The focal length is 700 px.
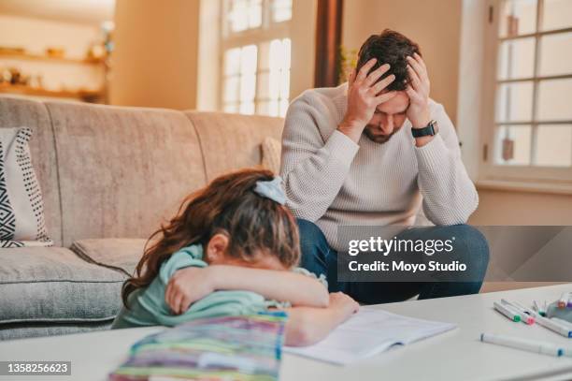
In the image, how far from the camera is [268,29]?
4.59 metres

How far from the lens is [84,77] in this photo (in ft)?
26.8

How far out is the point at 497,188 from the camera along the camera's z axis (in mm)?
3012

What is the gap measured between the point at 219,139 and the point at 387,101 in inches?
45.2

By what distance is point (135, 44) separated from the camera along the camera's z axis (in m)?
6.02

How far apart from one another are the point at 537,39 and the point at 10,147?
2176 millimetres

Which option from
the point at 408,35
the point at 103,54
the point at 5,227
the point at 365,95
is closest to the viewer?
the point at 365,95

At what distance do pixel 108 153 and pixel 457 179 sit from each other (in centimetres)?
126

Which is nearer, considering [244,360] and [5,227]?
[244,360]

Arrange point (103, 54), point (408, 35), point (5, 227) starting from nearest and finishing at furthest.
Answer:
point (5, 227), point (408, 35), point (103, 54)

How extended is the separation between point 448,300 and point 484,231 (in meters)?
1.69

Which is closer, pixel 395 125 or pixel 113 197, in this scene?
pixel 395 125

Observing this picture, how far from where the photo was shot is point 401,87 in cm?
174

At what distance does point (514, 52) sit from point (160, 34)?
3.19m

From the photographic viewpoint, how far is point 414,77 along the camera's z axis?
1729 mm

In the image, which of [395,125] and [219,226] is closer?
[219,226]

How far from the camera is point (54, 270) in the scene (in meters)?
1.81

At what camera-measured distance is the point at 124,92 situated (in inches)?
247

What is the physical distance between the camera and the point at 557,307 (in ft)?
4.11

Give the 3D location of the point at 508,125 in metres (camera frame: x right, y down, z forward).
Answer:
(1.00, -0.29, 3.13)

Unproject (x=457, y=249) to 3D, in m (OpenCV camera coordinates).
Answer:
(0.42, 0.14, 1.71)

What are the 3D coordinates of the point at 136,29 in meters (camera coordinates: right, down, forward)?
(-1.29, -1.39, 6.01)

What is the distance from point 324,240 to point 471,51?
1774mm
